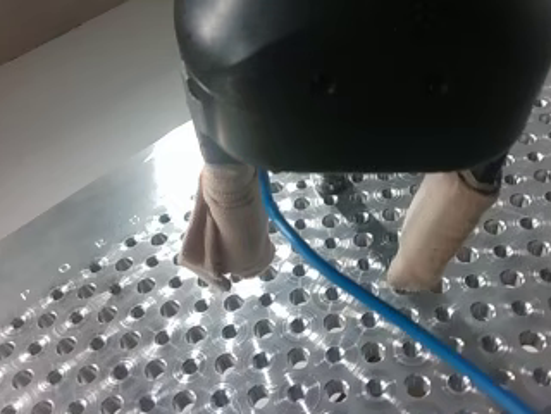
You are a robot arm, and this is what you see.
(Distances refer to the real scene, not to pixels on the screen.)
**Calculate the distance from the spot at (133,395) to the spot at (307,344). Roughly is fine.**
Roughly 7 centimetres.

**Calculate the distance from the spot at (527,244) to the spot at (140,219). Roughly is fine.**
Roughly 18 centimetres.

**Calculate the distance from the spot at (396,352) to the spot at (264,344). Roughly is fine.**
Roughly 5 centimetres.

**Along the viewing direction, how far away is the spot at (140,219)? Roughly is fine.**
27 centimetres.

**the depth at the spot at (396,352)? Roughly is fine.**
19 centimetres, roughly.

